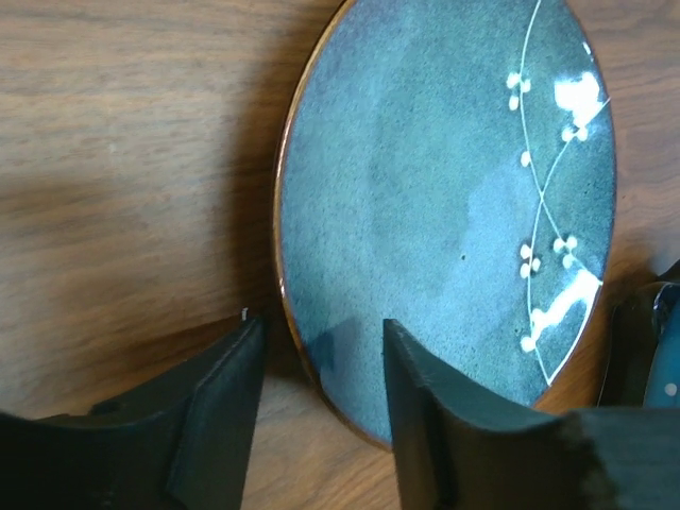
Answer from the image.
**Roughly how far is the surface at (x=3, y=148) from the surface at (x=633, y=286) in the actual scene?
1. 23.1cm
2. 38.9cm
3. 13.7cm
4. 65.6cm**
2. 38.9cm

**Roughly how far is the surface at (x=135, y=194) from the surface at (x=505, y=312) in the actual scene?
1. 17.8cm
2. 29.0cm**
1. 17.8cm

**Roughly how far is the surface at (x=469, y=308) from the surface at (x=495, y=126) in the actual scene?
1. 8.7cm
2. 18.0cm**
1. 8.7cm

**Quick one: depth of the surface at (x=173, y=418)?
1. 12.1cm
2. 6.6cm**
2. 6.6cm

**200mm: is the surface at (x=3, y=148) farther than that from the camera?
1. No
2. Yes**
1. No

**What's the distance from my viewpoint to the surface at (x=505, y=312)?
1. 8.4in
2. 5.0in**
1. 8.4in

